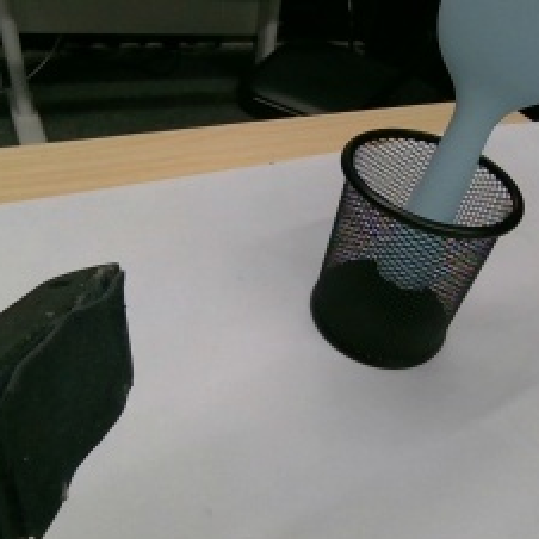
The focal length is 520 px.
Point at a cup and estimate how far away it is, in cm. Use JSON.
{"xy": [404, 258], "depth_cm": 23.3}
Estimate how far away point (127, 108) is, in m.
1.654
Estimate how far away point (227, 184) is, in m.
0.377
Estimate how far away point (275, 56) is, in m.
1.139
